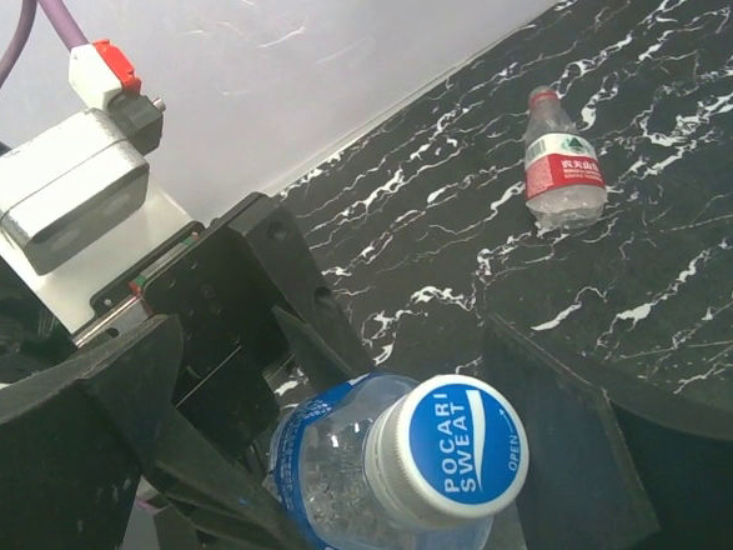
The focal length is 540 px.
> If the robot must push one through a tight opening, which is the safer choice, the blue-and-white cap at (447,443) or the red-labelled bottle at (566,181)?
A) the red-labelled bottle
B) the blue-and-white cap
B
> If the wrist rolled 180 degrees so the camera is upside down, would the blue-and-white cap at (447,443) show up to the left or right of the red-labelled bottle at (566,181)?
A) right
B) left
A
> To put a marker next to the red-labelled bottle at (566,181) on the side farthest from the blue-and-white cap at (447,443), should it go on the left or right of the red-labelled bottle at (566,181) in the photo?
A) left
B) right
B
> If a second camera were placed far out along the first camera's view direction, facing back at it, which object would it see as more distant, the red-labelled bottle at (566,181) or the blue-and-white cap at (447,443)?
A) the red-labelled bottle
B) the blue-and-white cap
B
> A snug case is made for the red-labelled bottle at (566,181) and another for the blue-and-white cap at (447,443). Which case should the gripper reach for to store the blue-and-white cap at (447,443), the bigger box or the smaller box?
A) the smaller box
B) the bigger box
A
